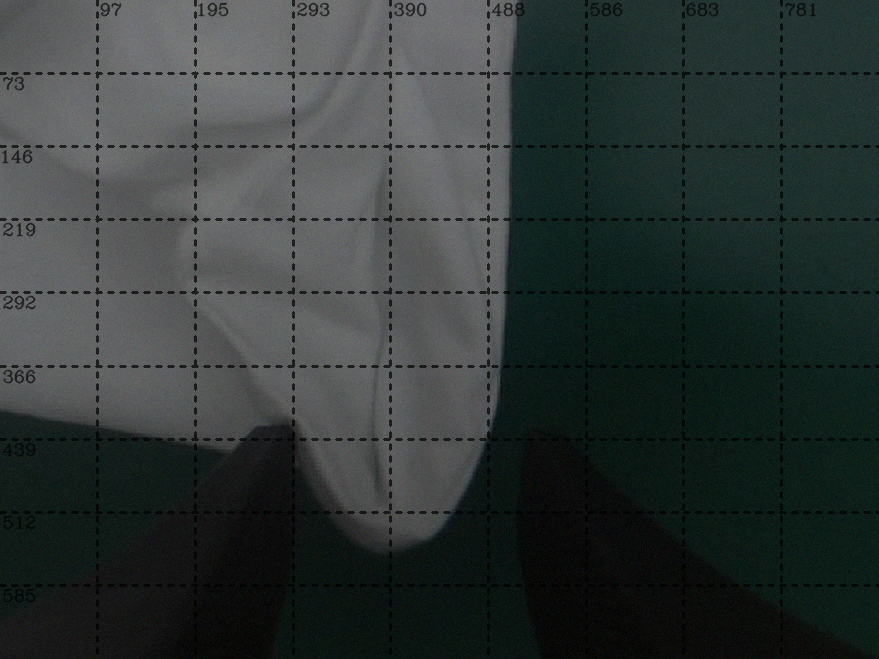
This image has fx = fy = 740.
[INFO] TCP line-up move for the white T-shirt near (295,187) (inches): left: 1, up: 2
